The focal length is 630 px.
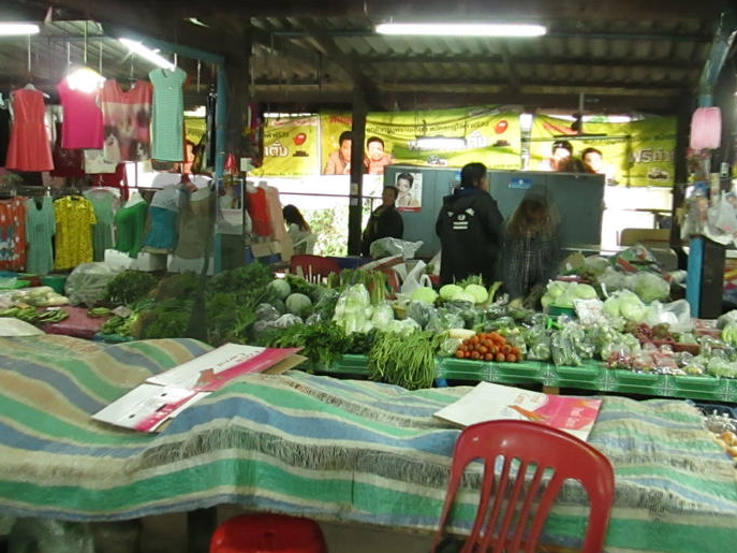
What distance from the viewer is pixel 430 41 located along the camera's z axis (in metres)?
7.93

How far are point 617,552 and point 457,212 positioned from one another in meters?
4.06

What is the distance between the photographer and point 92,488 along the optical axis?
2210mm

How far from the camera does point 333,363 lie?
3952mm

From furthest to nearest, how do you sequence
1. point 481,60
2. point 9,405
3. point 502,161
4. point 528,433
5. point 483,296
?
point 502,161 → point 481,60 → point 483,296 → point 9,405 → point 528,433

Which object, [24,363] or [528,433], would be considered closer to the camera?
[528,433]

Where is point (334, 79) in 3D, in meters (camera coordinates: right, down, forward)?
(-0.57, -3.27, 10.48)

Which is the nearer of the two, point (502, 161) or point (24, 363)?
point (24, 363)

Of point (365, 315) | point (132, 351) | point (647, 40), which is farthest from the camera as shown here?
point (647, 40)

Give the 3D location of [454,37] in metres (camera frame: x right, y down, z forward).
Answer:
(1.06, -2.94, 7.67)

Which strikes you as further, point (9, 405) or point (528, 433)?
point (9, 405)

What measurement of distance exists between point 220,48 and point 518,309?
432 cm

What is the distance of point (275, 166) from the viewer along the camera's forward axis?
11579 millimetres

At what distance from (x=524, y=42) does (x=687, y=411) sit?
622 centimetres

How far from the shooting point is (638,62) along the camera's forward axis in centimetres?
820

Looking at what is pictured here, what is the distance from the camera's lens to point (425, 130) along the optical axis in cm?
1055

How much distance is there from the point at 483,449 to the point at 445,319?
230cm

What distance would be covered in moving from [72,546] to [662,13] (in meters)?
5.42

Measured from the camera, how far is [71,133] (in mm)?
6464

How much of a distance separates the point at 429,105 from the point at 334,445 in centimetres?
917

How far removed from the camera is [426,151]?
10579 mm

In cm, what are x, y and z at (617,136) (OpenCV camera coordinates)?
(403, -226, 1006)

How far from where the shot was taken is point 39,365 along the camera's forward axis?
2733 mm
